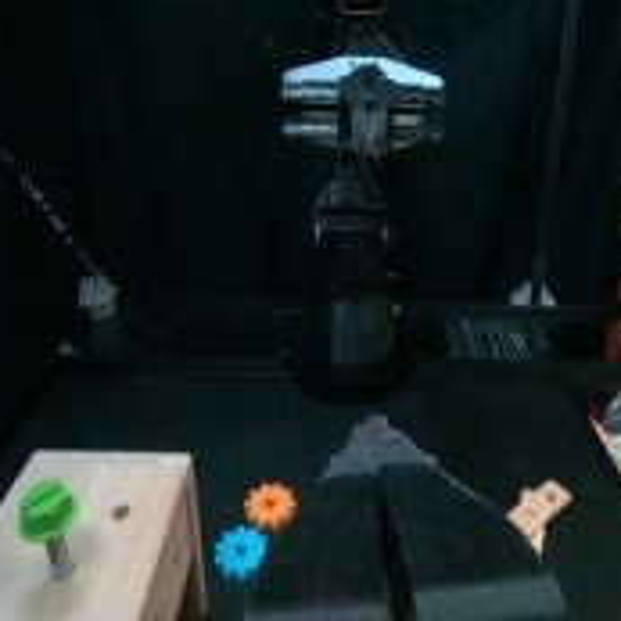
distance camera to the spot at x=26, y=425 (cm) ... 73
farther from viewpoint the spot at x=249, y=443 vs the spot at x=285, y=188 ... spot at x=285, y=188
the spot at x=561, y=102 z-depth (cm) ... 83
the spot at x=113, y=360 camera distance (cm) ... 82
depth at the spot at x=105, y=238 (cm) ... 100
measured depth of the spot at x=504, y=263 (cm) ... 96
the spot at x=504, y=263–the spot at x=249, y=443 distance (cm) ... 52
